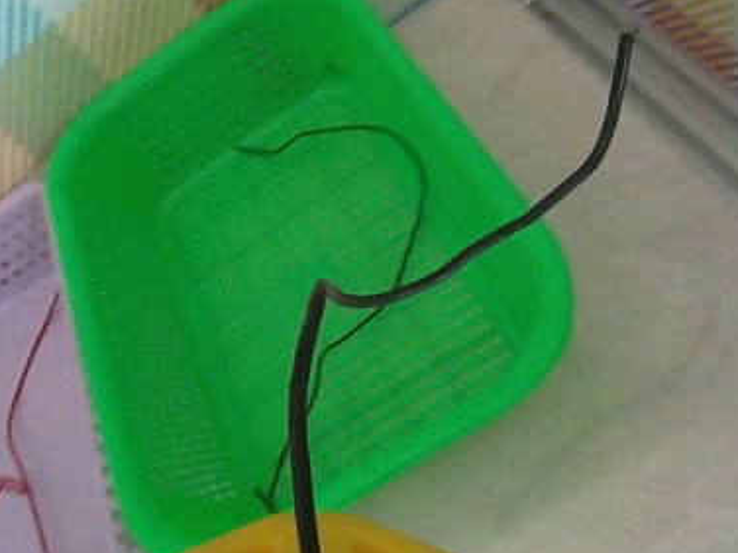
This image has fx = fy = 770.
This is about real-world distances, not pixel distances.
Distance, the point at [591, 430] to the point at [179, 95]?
0.379 m or so.

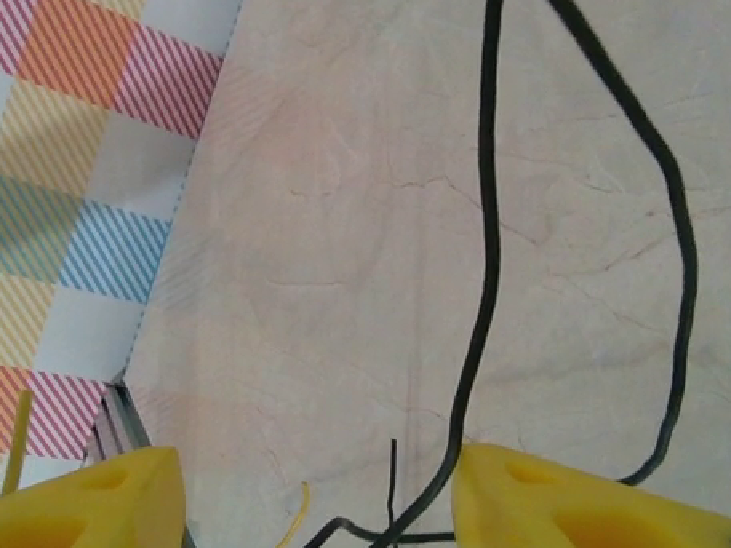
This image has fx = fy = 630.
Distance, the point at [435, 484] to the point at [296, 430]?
0.105 m or so.

